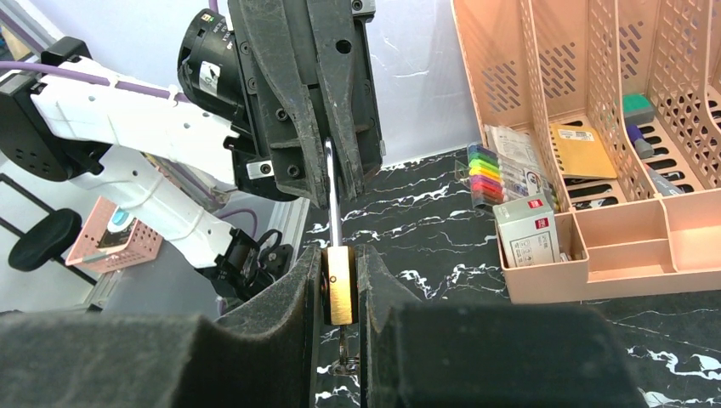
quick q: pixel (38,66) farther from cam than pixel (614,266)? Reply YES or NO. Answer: NO
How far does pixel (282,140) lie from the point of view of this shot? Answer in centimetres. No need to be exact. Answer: 19 centimetres
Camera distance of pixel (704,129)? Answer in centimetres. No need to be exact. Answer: 43 centimetres
